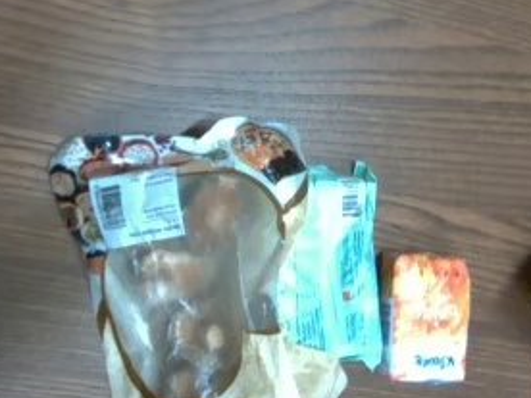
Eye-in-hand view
The true width of the teal packet located at [326, 281] is 6 cm.
Side to side, the width of the white barcode label located at [139, 210] is about 5 cm.
Judging from the image, the teal packet located at [326, 281] is about 11 cm long.
From the teal packet located at [326, 281] to the white barcode label located at [139, 210] it is 12 cm.
